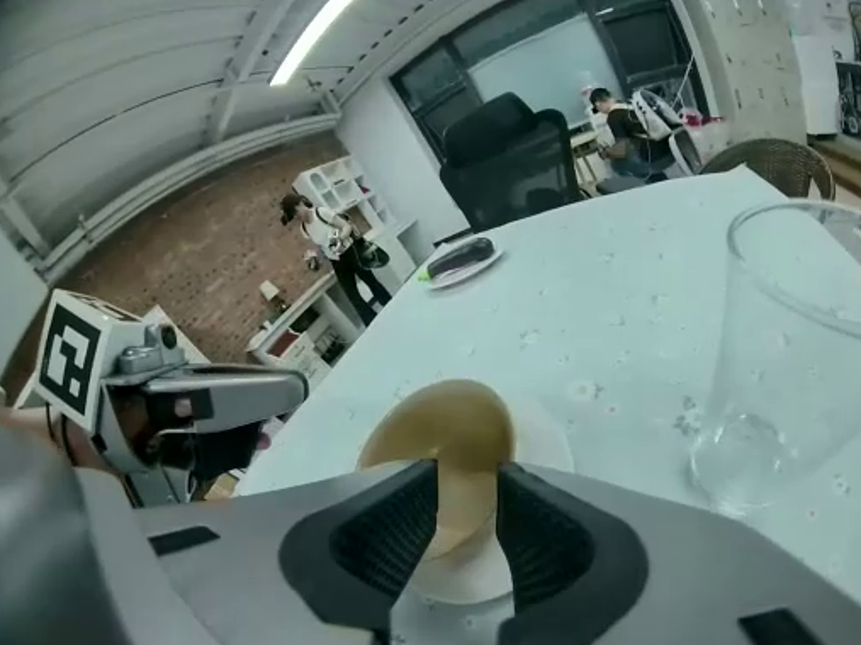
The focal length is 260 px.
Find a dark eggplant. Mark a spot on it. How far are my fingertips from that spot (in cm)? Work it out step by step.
Where the fingertips would meet: at (453, 457), depth ≈ 10.7 cm
Dark eggplant: at (474, 252), depth ≈ 45.9 cm
Ahead = object depth − fingertip depth = 45.9 − 10.7 = 35.2 cm
Right of the fingertips ≈ 1.6 cm
Down from the fingertips ≈ -20.8 cm
Distance = √(ahead² + right² + down²) = √(35.2² + 1.6² + (-20.8)²) = 40.9 cm
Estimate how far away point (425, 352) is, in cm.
33.8
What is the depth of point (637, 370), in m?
0.173
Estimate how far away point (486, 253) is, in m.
0.458
